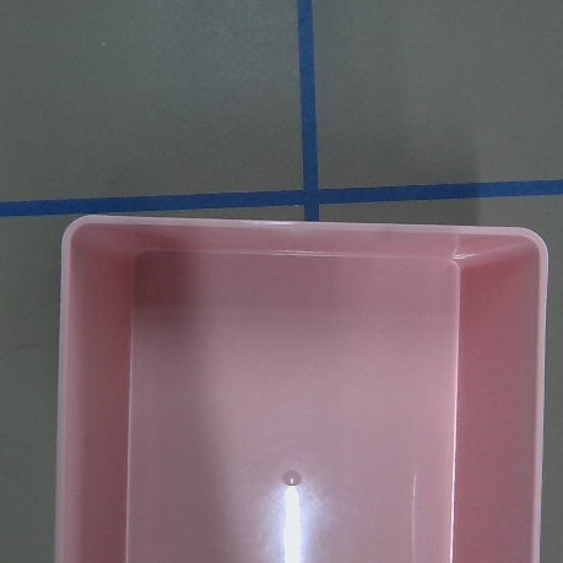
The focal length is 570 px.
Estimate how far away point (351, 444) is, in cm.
38.9
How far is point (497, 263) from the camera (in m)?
0.333
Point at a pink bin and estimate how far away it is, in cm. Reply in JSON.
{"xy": [299, 401], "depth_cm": 38.8}
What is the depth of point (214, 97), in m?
0.389
